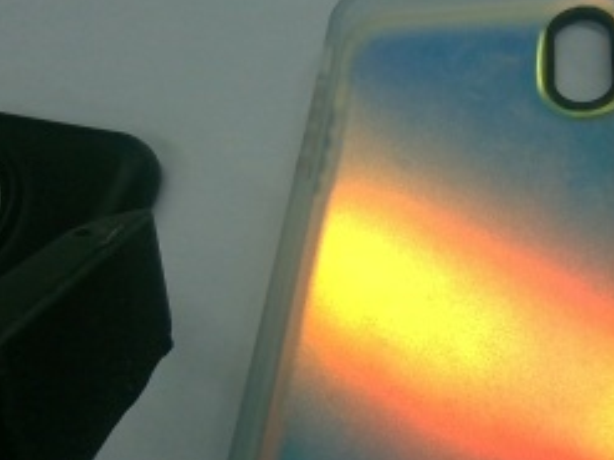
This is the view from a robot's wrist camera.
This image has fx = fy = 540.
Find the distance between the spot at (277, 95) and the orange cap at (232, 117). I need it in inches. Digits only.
no orange cap in this image
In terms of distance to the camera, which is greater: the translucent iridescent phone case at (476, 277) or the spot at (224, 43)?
spot at (224, 43)
